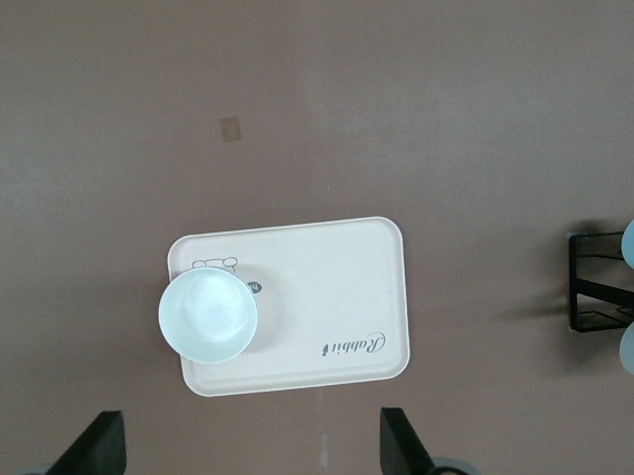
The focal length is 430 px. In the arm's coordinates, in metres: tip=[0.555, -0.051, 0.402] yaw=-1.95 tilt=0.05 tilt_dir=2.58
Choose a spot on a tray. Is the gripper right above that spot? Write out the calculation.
Tray: at (326, 281)
Where the gripper would land: (276, 258)
Error right in the picture ≈ 0.065 m
Error up in the picture ≈ -0.033 m
Picture right, in the arm's axes = (cos(yaw), sin(yaw)) = (cos(-1.95), sin(-1.95)) = (-0.370, -0.929)
Picture up, in the arm's axes = (-sin(yaw), cos(yaw)) = (0.929, -0.370)
Move = error right * picture right + error up * picture up = 0.065 * (-0.370, -0.929) + (-0.033) * (0.929, -0.370) = (-0.055, -0.048) m
Target = tip + move = (0.555, -0.051) + (-0.055, -0.048) = (0.500, -0.099) m
Length of the move = sqrt((-0.055)^2 + (-0.048)^2) = 0.073 m
Lined up (within 0.02 m)? 0.073 >= 0.02, so no
